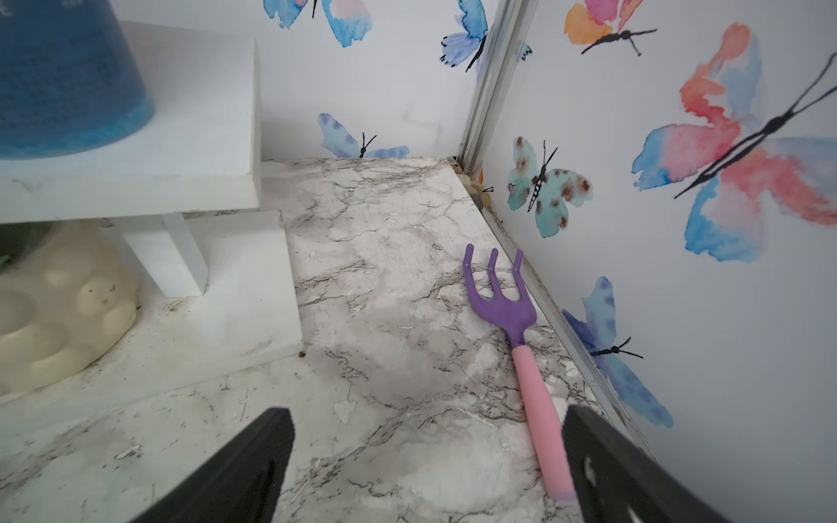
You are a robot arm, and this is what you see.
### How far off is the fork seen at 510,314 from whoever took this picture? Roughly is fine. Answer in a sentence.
Looking through the camera, the fork seen at 510,314 is about 291 millimeters away.

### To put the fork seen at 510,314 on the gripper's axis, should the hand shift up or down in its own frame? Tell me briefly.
It's down.

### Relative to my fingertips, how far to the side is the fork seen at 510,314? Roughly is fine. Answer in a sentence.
The arm's lateral step to align the jaws with the fork seen at 510,314 is 87 millimeters to the right.

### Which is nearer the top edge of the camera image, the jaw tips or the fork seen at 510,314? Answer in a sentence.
The fork seen at 510,314 is closer to the top edge than the jaw tips.

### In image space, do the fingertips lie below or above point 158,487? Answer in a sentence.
The fingertips appear above point 158,487 in the frame.

